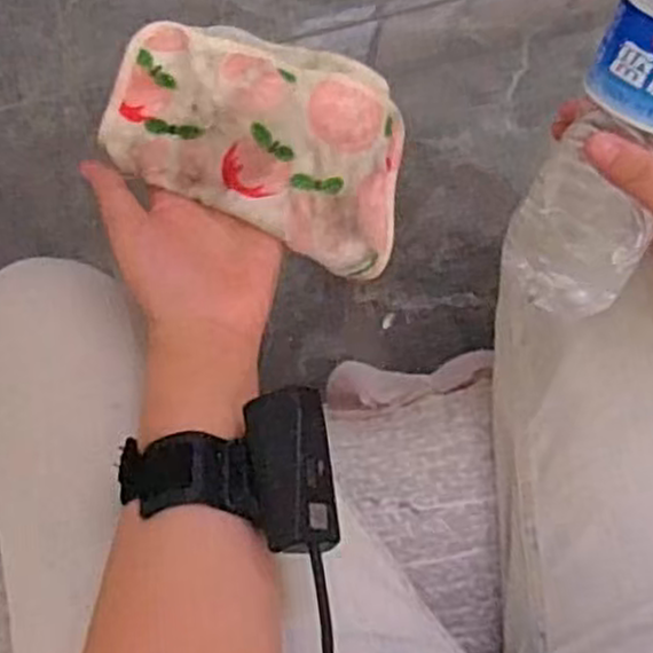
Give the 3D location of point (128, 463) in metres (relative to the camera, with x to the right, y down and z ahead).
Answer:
(-0.092, 0.063, 0.396)

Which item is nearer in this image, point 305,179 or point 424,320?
point 305,179

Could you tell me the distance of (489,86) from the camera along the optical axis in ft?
3.109

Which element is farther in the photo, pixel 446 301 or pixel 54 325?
pixel 446 301

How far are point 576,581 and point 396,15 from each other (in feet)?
2.384

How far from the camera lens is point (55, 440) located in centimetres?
44.1

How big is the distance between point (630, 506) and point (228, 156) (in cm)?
28.0

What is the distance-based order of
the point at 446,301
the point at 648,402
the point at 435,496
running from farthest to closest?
the point at 446,301 → the point at 435,496 → the point at 648,402

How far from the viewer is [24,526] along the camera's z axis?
0.435 meters

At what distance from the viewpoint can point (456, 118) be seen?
0.953 meters

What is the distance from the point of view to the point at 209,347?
0.434m

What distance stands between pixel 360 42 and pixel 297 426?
705 mm

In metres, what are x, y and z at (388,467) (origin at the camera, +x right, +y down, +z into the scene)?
(0.037, 0.084, 0.522)

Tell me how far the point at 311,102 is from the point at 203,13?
55.8 centimetres

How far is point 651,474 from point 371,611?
0.151 meters

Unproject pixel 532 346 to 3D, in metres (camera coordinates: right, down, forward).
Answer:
(0.118, 0.011, 0.501)

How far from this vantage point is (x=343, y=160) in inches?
18.56

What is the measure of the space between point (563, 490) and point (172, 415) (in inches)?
8.10

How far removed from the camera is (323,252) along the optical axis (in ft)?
1.556

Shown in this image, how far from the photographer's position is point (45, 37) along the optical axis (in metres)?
0.963

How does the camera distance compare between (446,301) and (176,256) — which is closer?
(176,256)

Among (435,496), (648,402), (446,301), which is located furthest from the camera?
(446,301)

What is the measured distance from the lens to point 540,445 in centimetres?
47.5
